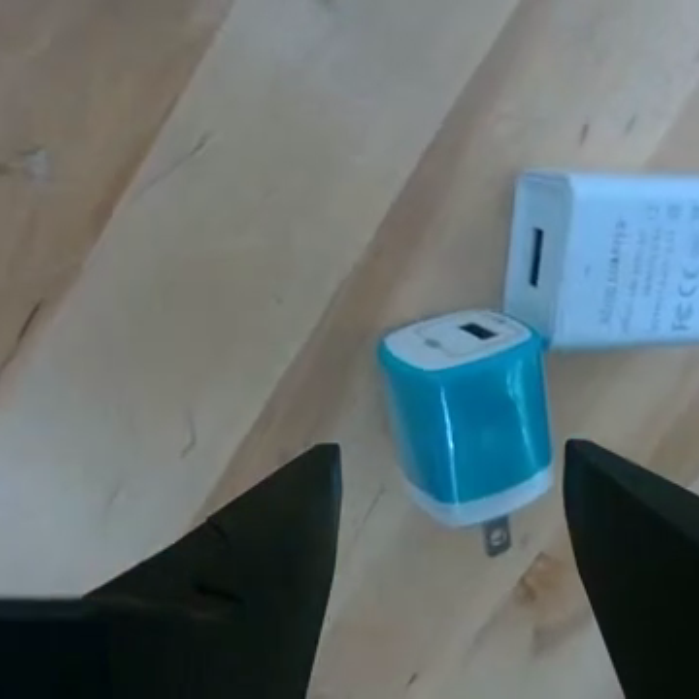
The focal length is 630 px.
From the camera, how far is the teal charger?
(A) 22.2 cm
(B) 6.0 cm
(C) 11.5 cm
(C)
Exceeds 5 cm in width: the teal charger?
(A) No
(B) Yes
(A)
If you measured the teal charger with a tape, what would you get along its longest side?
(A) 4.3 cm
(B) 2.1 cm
(A)
